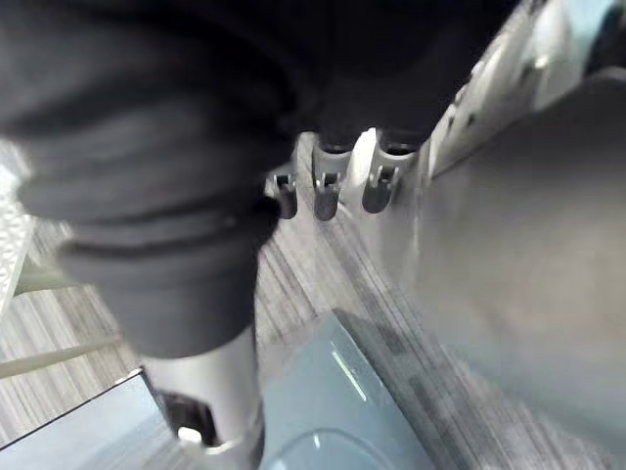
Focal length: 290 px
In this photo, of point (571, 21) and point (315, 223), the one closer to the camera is point (571, 21).
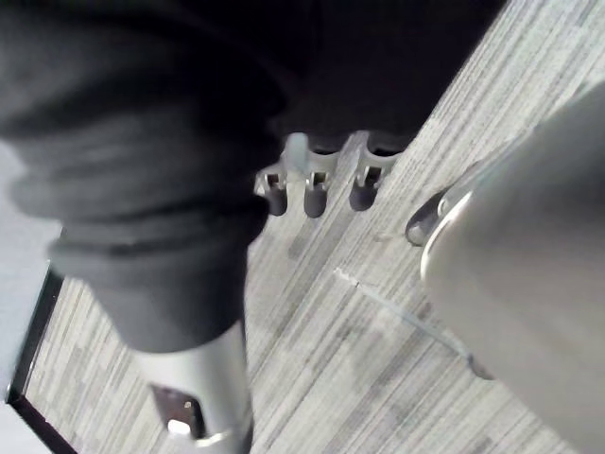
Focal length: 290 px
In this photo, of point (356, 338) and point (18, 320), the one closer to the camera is point (356, 338).
